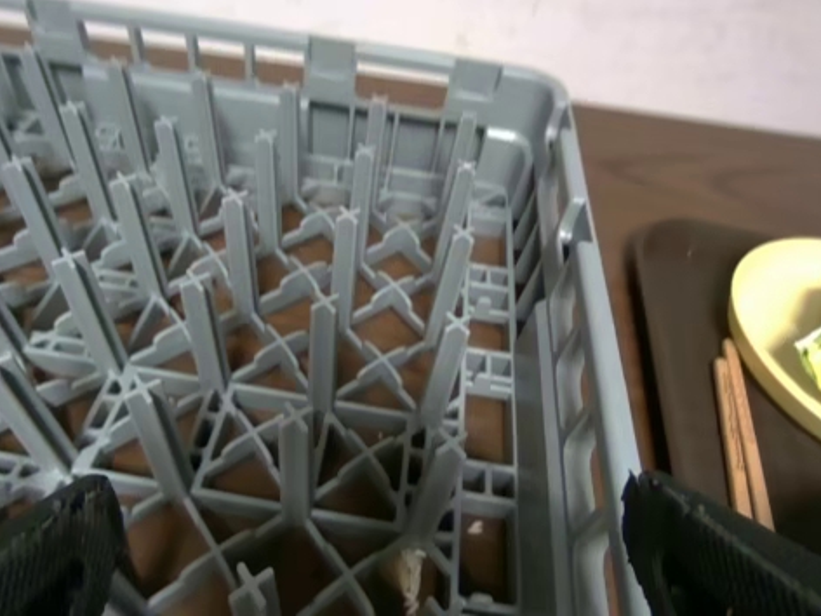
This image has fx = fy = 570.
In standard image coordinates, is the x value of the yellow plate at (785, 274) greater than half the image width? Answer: Yes.
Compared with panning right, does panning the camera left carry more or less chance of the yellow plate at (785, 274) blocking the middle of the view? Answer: Less.
